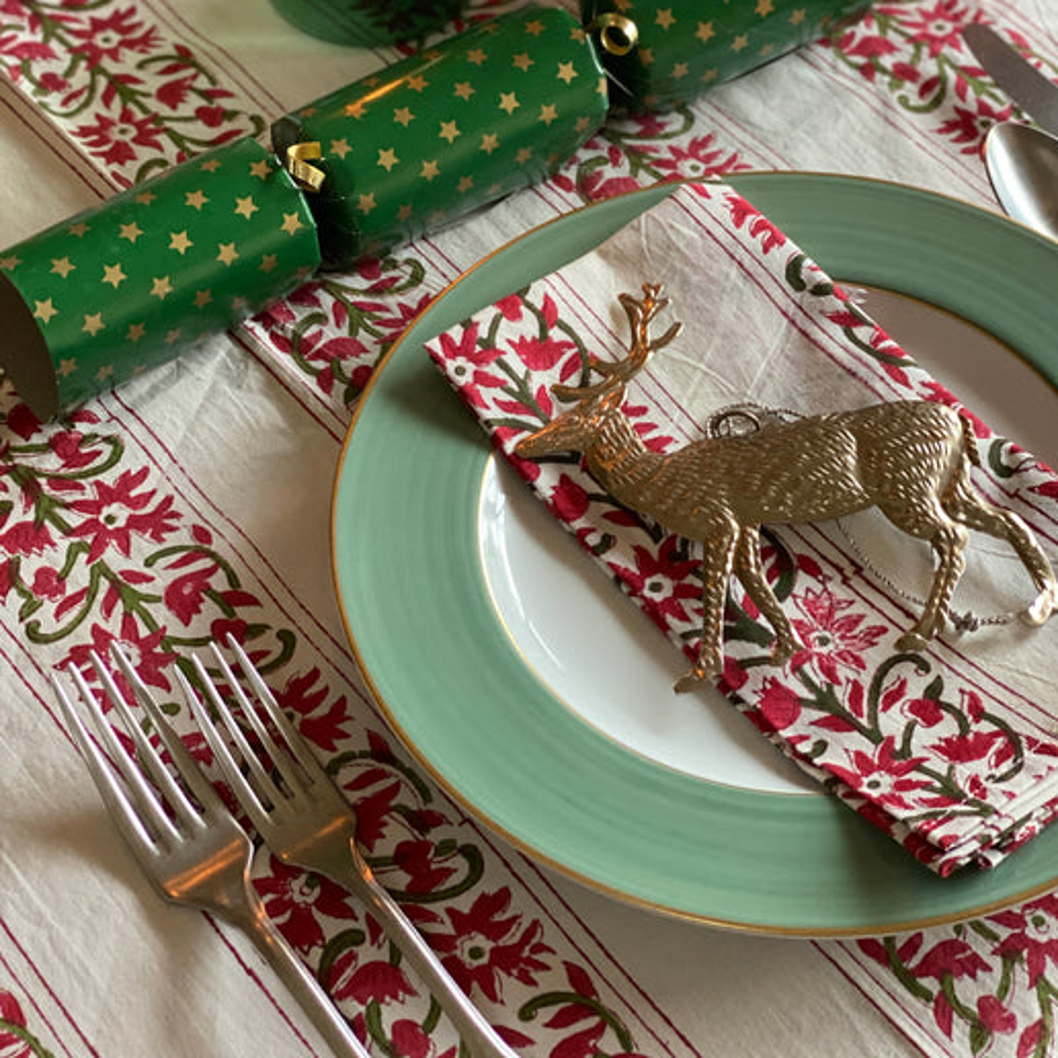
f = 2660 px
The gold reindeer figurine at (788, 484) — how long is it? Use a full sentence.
In real life, the gold reindeer figurine at (788, 484) is about 6.0 inches long.

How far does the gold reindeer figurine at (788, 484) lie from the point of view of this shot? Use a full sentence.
The distance between the camera and the gold reindeer figurine at (788, 484) comes out to 30.1 inches.

